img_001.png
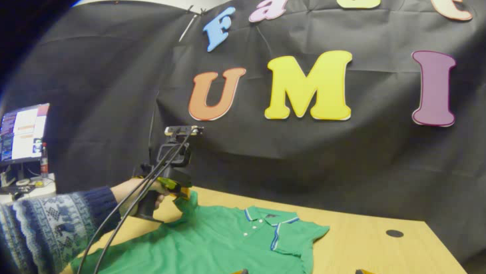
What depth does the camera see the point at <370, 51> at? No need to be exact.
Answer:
0.61 meters
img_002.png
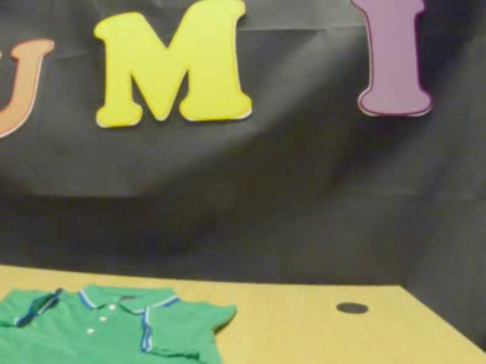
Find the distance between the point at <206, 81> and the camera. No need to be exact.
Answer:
0.78 meters
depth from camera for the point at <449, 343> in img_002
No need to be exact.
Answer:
0.47 meters
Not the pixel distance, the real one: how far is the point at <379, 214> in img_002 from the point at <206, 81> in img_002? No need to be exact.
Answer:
0.45 meters
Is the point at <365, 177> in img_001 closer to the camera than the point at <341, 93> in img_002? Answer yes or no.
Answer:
Yes
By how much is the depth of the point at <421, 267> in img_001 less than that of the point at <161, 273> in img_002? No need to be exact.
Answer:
0.57 meters
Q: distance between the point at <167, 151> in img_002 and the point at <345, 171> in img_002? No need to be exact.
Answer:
0.35 meters
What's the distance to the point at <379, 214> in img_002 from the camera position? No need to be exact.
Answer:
0.75 meters
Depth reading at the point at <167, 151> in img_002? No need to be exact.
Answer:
0.78 meters
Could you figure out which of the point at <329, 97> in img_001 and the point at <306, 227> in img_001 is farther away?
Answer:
The point at <329, 97> in img_001
